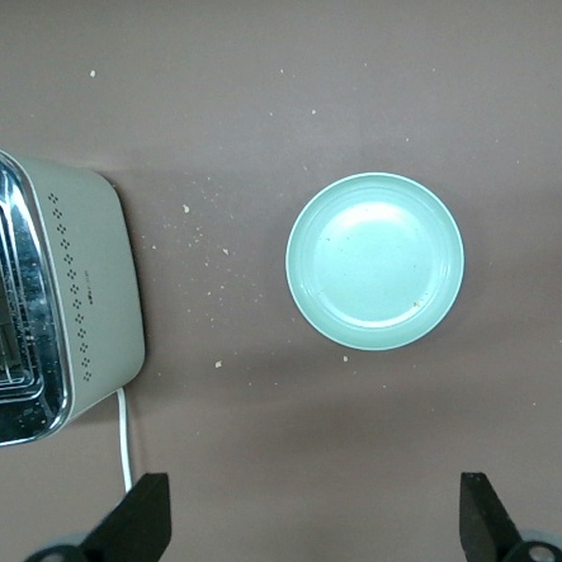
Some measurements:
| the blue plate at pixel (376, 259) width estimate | 19.8 centimeters |
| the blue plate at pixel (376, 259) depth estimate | 56.6 centimeters |
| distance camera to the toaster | 38.7 centimeters |
